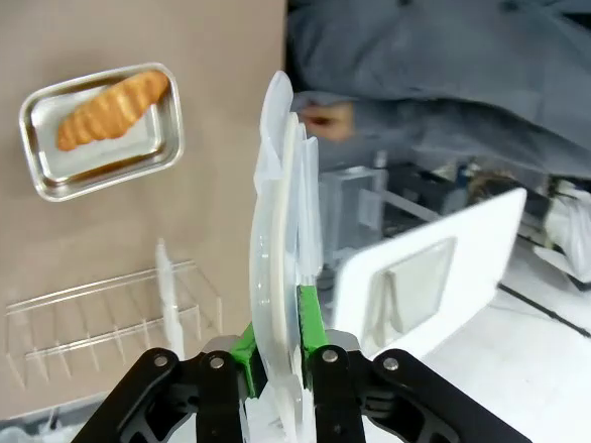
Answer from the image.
If you measured straight from point (128, 149) to point (140, 11) with a ruler, what would you get? I need it in inches. Roughly is fine. Leave out the unit.
7

camera to point (140, 11) distance pls
I need it in inches. Roughly is fine. Leave out the unit.
15

between point (562, 21) and point (83, 225) which is further from camera
point (83, 225)

Can you tell how far point (405, 177) is from the camera? I need it in inches. Roughly is fine. Leave out the unit.
81

